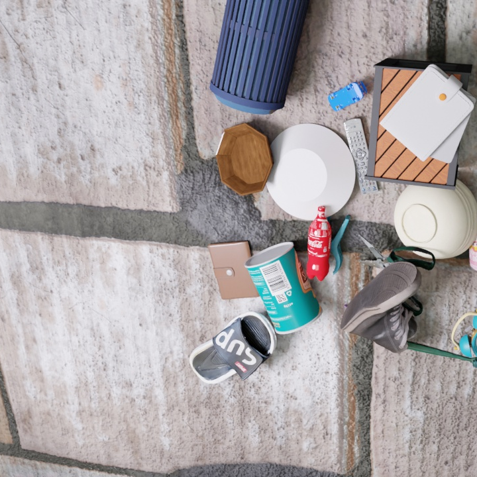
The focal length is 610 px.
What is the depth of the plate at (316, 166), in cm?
108.0
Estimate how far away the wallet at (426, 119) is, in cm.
86.8
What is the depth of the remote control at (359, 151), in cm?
106.9
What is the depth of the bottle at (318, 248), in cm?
110.3
